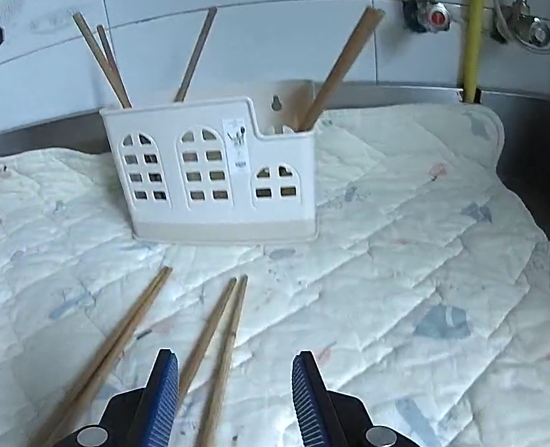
1. Work out how far the spot at pixel x=352, y=115 is from the camera's viewpoint. Reply in plain English.
The spot at pixel x=352, y=115 appears at a camera distance of 46.9 cm.
2. Locate any chopsticks and estimate the distance from the camera (cm).
x=212, y=398, 23.6 cm
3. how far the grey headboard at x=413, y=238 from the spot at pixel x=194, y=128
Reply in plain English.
I don't see a grey headboard.
4. At which pixel can you see the utensil caddy, and how far away, in cm?
x=209, y=172, 35.7 cm
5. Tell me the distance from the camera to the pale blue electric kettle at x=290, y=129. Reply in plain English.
I don't see a pale blue electric kettle.
6. From this vantage point, how far off is the spot at pixel x=255, y=340? Reply in plain English.
In camera coordinates, the spot at pixel x=255, y=340 has a depth of 28.0 cm.
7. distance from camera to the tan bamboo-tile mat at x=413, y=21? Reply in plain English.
I can't find the tan bamboo-tile mat in this picture.
